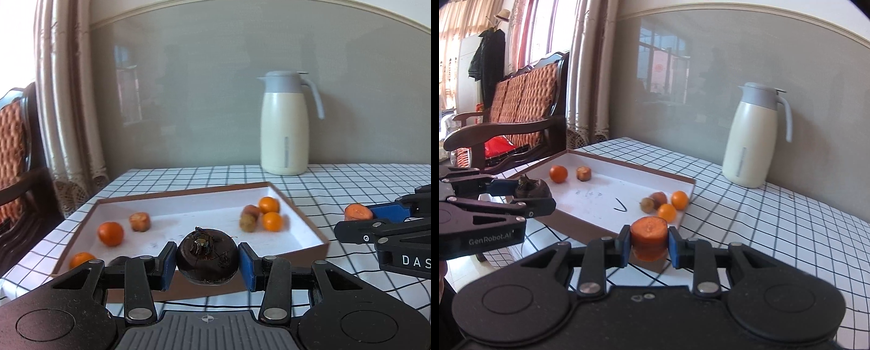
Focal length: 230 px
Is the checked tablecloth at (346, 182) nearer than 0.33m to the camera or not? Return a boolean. false
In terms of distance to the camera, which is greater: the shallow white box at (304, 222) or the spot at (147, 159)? the spot at (147, 159)
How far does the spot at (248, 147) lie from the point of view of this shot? roughly 0.718m
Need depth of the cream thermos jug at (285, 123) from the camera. roughly 0.556m
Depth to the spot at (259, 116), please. roughly 0.687m
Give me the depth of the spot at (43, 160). roughly 0.662m
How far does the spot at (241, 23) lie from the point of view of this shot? roughly 0.602m
